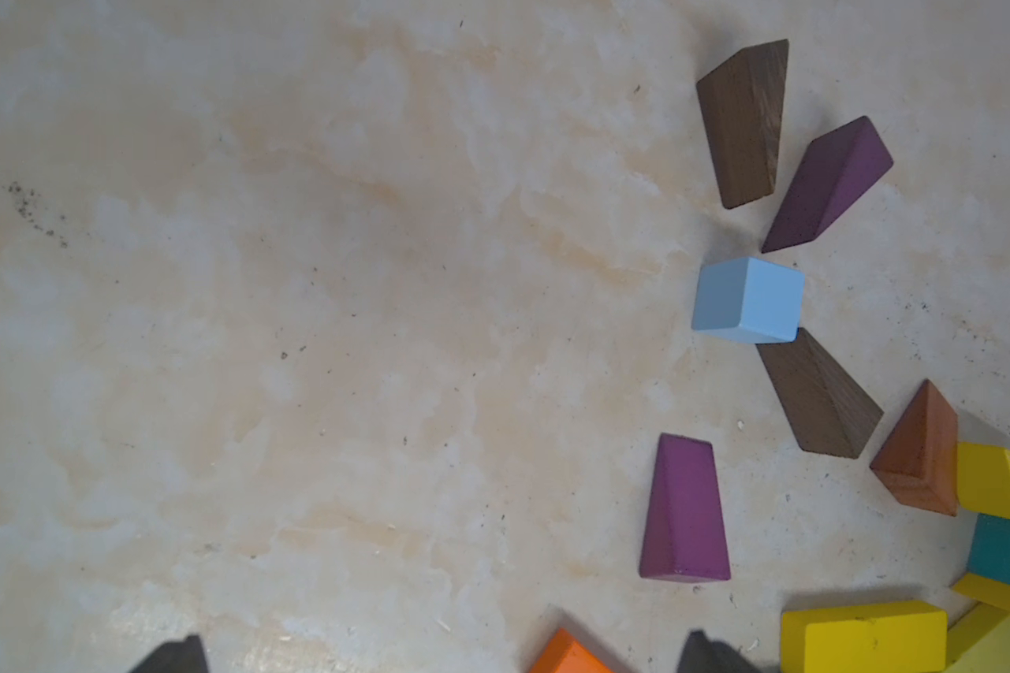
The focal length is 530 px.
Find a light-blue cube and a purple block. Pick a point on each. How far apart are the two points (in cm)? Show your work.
Light-blue cube: pixel (748, 305), depth ≈ 22.7 cm
Purple block: pixel (685, 552), depth ≈ 23.1 cm
Offset in the image plane ≈ 10.3 cm
Depth offset = 23.1 - 22.7 = 0.4 cm
Distance = √(offset in the image plane² + depth offset²) = √(10.3² + 0.4²) = 10.3 cm
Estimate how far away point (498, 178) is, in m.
0.232
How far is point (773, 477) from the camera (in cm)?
26.4
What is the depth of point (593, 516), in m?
0.242
